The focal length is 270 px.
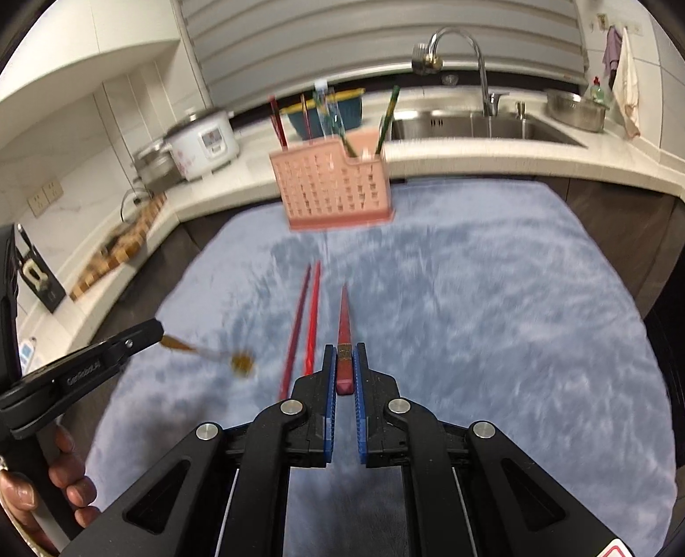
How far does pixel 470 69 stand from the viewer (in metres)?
0.76

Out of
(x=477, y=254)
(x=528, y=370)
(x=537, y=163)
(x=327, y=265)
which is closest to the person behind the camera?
(x=528, y=370)

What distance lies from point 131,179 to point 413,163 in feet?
4.15

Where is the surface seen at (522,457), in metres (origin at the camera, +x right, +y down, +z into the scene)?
(0.045, 0.045, 0.046)

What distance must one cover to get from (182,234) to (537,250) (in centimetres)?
84.3

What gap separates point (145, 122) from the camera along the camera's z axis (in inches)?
35.43

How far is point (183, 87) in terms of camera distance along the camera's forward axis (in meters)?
0.88

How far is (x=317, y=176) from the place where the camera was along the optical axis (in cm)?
40.5

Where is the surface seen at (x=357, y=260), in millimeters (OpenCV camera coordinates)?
(19, -24, 363)

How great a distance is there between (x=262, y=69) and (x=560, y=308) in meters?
1.25

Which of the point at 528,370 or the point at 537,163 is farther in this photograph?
the point at 537,163

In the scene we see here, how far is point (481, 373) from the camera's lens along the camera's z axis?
0.20m

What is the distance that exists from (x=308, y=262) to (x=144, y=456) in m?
0.34

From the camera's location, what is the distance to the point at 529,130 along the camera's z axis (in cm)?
68.5

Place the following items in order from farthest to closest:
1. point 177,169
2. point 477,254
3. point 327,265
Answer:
1. point 177,169
2. point 327,265
3. point 477,254

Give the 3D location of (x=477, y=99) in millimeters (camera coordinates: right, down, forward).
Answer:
(508, -688, 782)

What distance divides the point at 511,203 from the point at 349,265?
0.29 metres

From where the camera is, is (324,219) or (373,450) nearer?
(373,450)

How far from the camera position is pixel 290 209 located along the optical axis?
463 mm

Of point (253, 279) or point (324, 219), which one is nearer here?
point (253, 279)

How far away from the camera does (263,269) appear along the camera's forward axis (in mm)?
405

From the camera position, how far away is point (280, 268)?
15.58 inches

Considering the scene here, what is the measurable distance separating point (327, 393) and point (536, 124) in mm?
1032
